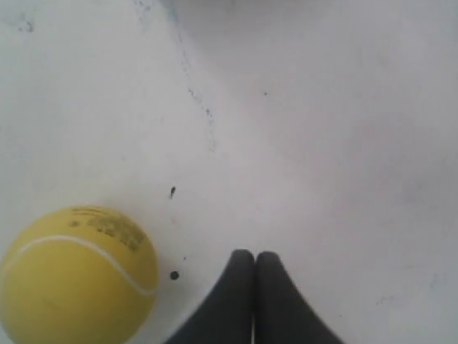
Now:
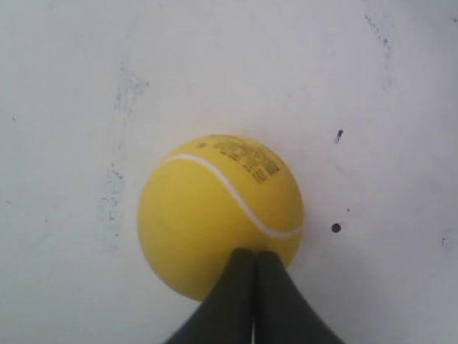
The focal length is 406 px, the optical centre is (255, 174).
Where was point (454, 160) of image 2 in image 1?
[274, 209]
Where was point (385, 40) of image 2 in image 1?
[207, 110]
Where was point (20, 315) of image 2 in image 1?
out of view
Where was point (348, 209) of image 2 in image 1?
[185, 257]
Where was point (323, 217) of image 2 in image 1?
[163, 267]
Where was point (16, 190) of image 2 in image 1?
out of view
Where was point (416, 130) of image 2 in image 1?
[240, 184]
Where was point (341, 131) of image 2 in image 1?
[173, 187]
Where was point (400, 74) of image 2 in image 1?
[223, 138]
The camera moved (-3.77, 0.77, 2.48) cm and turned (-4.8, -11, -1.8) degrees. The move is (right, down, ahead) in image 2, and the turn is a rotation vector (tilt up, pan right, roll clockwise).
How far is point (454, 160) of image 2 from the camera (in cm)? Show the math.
Match in image 1: (274, 209)
Lens distortion: small
Corrected for the turn = (274, 209) rotated by (4.8, 11, 1.8) degrees = (353, 177)
Shift in x = 353 - 454 = -101 px
Pixels from centre = 353 - 255 = 98 px
Depth = (focal length × move right - pixels from centre × move ahead) / shift = (406 × (-3.77) - 98 × 2.48) / (-101) = (-1530.62 - 243.04) / (-101) = -1773.66 / (-101) = 17.6 cm
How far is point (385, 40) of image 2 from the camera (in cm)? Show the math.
Match in image 1: (207, 110)
Lens distortion: small
Corrected for the turn = (207, 110) rotated by (4.8, 11, 1.8) degrees = (288, 75)
Shift in x = 288 - 385 = -97 px
Pixels from centre = 288 - 255 = 33 px
Depth = (focal length × move right - pixels from centre × move ahead) / shift = (406 × (-3.77) - 33 × 2.48) / (-97) = (-1530.62 - 81.84) / (-97) = -1612.46 / (-97) = 16.6 cm
